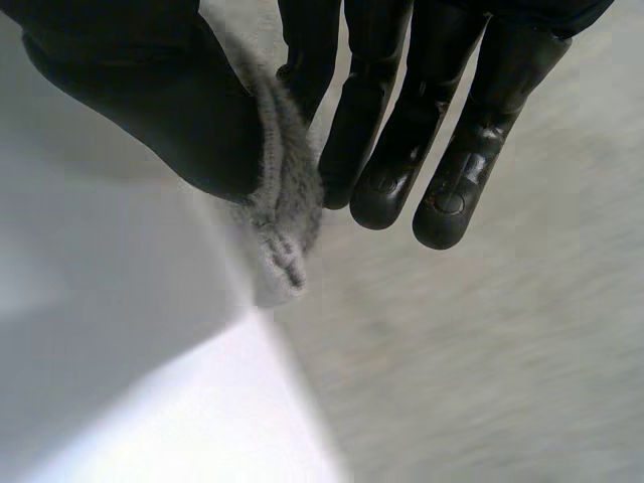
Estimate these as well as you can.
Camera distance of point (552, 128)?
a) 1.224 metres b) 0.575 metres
b
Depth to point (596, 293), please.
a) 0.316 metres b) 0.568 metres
b
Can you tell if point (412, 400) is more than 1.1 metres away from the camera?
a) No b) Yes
a
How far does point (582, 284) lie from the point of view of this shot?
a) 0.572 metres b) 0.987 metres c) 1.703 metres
a
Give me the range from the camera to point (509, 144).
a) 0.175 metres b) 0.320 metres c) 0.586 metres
c
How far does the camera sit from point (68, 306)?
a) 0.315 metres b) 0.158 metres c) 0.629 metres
a
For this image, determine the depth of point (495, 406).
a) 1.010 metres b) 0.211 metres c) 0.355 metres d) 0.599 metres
d
